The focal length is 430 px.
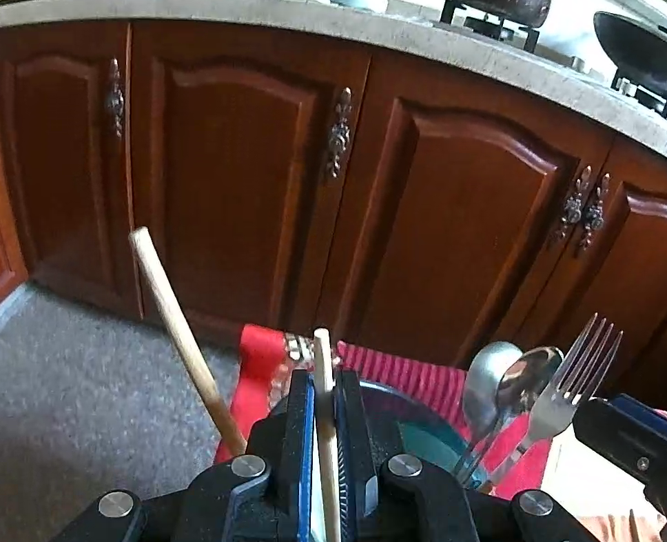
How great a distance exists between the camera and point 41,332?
36.15 inches

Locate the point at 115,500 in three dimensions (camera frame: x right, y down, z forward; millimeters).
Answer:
(-41, 43, 63)

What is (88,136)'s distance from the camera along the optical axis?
690 millimetres

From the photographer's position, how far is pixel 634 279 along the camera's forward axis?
668 mm

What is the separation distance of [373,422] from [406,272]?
671 millimetres

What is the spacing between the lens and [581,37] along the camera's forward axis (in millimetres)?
893

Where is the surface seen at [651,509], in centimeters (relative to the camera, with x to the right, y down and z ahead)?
(32.6, 23.7, 28.7)

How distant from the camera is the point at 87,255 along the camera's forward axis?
34.28 inches

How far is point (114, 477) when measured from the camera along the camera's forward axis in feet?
2.29

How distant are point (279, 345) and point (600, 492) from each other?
32.6 cm

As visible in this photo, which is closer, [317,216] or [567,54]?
[317,216]

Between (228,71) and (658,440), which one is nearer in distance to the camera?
(658,440)

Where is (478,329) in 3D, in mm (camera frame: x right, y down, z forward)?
(287, 114, 802)

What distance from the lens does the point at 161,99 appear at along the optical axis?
0.64 metres

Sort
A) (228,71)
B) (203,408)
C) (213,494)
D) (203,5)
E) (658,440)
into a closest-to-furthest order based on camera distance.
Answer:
(213,494) → (658,440) → (203,5) → (228,71) → (203,408)

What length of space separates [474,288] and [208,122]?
1.801 ft

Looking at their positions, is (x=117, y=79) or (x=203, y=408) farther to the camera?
(x=203, y=408)

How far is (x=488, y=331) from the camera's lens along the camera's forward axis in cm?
79.9

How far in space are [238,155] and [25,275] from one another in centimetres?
76.3

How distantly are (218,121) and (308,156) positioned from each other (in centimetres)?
16.1

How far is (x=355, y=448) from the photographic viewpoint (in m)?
0.09

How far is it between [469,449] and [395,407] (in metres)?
0.04

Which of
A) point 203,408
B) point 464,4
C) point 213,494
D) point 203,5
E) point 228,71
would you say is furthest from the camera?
point 203,408
